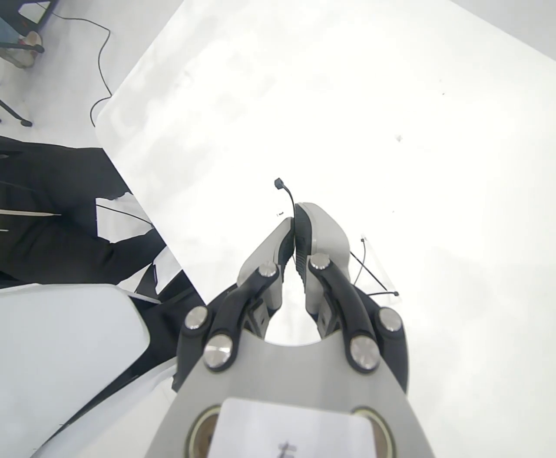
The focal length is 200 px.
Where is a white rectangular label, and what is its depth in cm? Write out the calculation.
Pixel: (249, 428)
Opposite edges: (216, 428), (372, 428)
Size in the image = 372 − 216 = 156 px
True size ≈ 3.4 cm
Distance from the camera = focal length × true size ÷ size in the image = 200 × 3.4 ÷ 156 = 4.4 cm
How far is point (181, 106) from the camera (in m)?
0.382
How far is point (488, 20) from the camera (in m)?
0.275
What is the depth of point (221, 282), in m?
0.337
